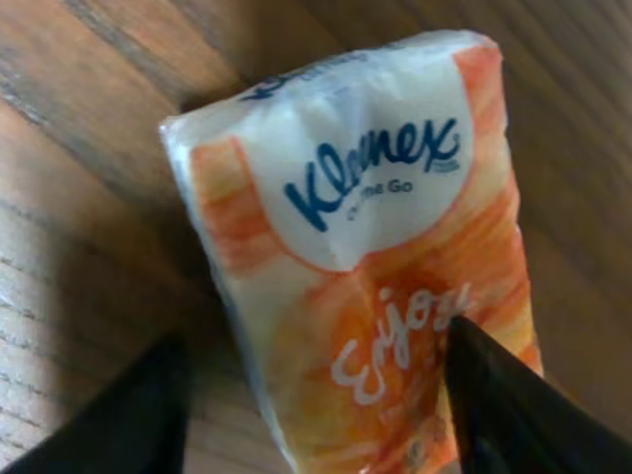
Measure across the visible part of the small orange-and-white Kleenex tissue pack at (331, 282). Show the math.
Real size ≈ 5.1 cm
Opposite edges: (231, 317), (515, 219)
Size in the image = √((515 - 231)² + (317 - 219)²) = 300 px
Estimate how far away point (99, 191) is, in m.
0.089
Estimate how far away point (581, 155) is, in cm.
13.0
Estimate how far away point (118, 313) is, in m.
0.093
